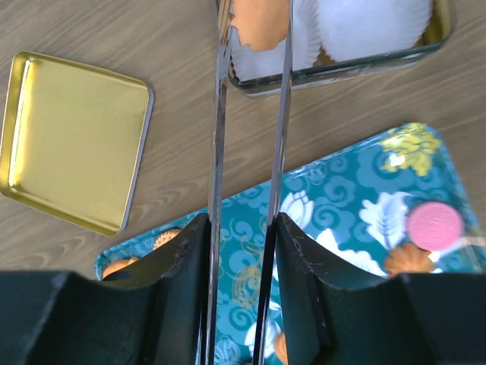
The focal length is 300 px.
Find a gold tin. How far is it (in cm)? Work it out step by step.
Location: (77, 117)
Opposite edges: (53, 214), (86, 65)
Apparent span = sqrt((86 - 53)^2 + (214 - 65)^2) = 153 px
Actual span: about 17.8 cm
Depth = focal length * actual span / apparent span = 300 * 17.8 / 153 = 34.9 cm
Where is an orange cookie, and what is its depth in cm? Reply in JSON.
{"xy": [407, 258], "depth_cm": 27.0}
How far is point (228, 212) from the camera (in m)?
0.309
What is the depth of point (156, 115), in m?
0.319
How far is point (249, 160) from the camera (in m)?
0.303
